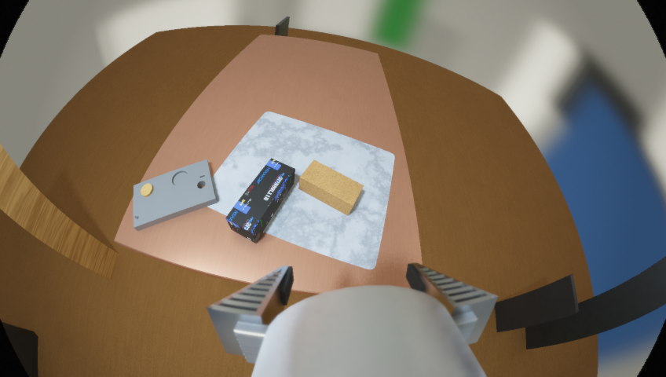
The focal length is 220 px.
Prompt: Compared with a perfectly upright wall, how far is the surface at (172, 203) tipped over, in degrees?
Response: 90 deg

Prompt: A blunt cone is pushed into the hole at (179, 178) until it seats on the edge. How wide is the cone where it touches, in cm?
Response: 4 cm

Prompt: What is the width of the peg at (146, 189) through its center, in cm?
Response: 3 cm

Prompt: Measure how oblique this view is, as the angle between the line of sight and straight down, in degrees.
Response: 36 deg

